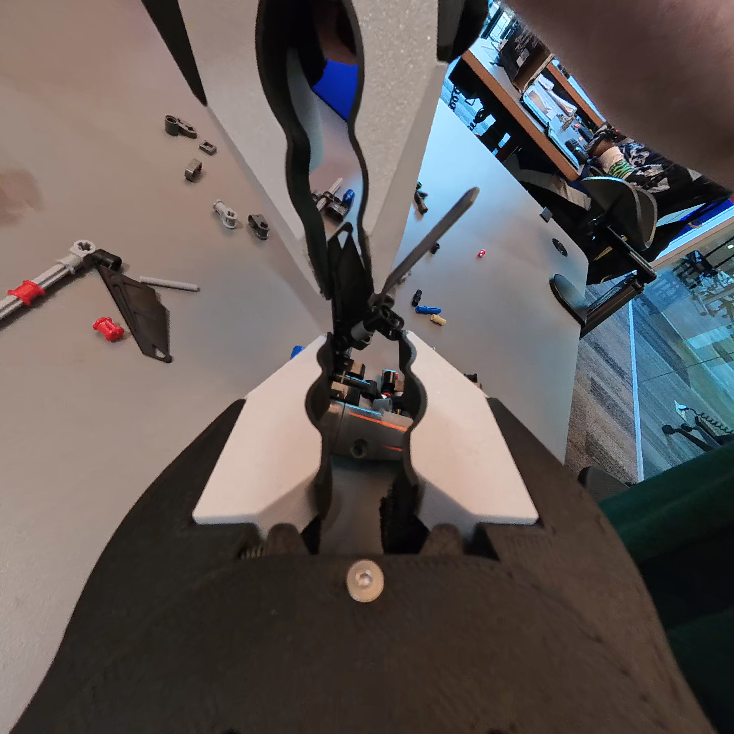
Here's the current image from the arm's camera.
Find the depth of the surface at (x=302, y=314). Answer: around 18.7 cm
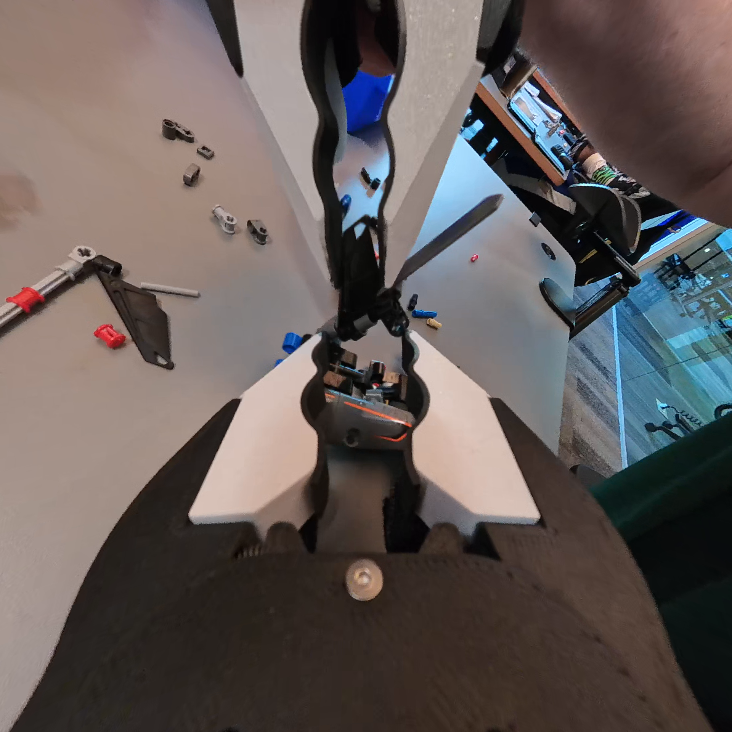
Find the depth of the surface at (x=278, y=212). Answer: around 21.7 cm
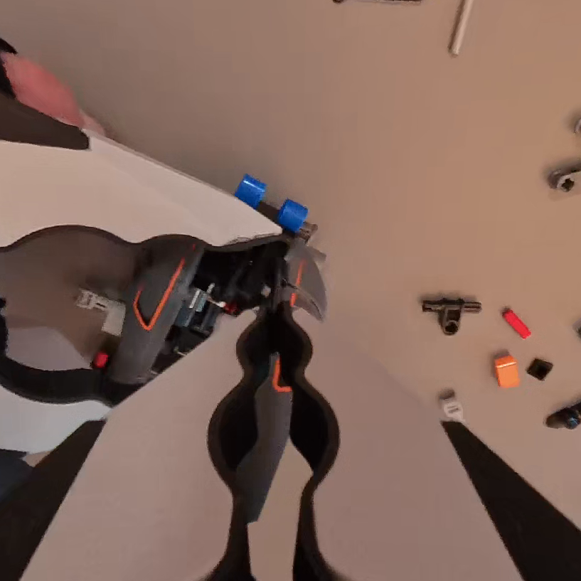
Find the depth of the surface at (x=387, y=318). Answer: around 25.1 cm
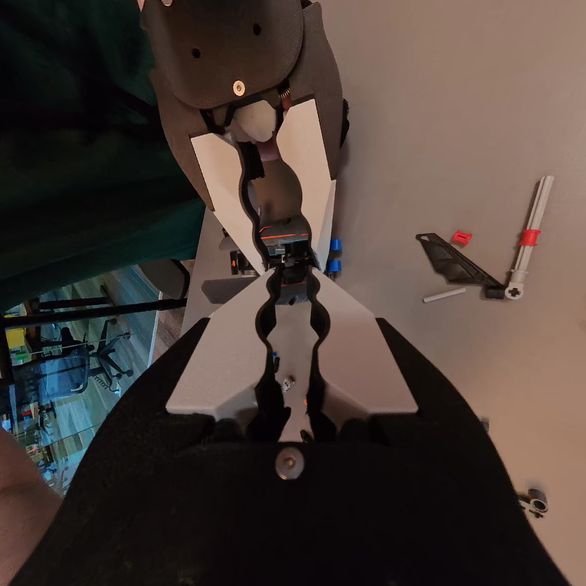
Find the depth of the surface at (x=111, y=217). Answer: around 25.9 cm
